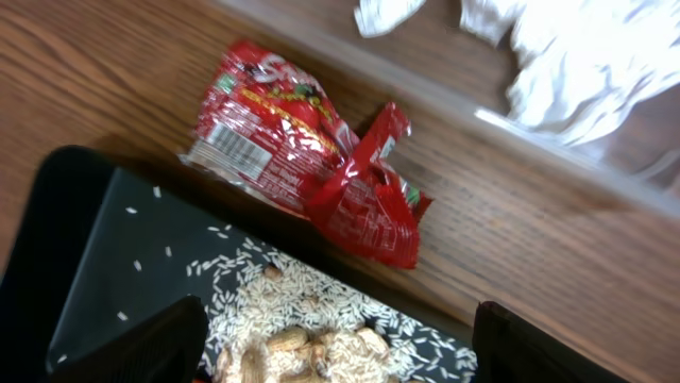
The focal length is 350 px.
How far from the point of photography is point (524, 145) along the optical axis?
0.183 m

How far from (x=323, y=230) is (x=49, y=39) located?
21.0 centimetres

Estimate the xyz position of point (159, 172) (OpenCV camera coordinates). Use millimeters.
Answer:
(-112, -12, 212)

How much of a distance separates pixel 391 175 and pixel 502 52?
88 mm

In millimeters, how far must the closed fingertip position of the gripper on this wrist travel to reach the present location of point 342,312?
112

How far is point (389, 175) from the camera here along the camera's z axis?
0.565 ft

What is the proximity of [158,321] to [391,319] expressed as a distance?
15.0 centimetres

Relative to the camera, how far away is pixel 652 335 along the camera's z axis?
188mm

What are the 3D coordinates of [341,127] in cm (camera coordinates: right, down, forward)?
(0.0, -3.2, 17.0)

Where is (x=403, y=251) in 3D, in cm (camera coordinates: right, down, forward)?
(3.0, 2.8, 16.5)

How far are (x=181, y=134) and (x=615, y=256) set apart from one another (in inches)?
10.10

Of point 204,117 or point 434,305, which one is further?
point 434,305

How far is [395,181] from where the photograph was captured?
0.569 ft

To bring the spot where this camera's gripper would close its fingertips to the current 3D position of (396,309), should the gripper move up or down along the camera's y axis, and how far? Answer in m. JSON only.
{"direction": "down", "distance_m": 0.035}

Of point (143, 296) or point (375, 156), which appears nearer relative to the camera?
point (375, 156)

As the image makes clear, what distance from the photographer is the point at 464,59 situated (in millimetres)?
183

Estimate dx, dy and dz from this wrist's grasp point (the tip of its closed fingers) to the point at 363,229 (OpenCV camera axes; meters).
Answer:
(0.013, -0.015, 0.081)

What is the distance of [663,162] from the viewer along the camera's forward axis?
17.6 centimetres

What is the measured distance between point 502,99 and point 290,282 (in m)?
0.156

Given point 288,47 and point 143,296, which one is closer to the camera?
point 288,47

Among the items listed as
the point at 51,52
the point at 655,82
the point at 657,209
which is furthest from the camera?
the point at 51,52

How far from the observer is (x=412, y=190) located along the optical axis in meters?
0.183

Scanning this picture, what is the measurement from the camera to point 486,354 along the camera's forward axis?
88mm

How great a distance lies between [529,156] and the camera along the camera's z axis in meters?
0.184

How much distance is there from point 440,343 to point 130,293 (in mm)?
196

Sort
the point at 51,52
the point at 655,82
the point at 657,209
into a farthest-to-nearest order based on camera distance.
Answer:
the point at 51,52
the point at 657,209
the point at 655,82

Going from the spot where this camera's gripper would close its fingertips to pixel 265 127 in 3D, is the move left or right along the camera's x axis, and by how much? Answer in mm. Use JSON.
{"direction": "left", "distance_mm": 39}
